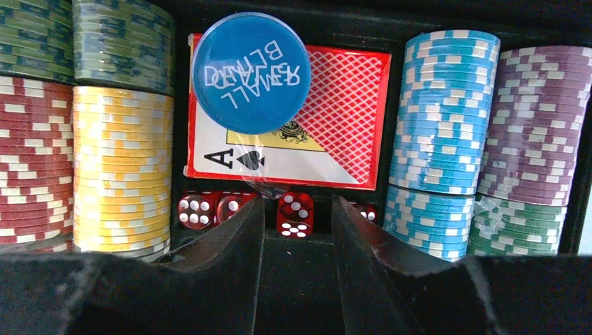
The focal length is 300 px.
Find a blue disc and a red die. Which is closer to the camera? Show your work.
Blue disc: at (251, 62), depth ≈ 12.6 cm
Red die: at (297, 204), depth ≈ 14.7 cm
Compare the depths: 12.6 < 14.7
Closer: blue disc
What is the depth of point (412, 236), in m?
0.134
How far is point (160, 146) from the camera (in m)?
0.130
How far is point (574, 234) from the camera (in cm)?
14.6
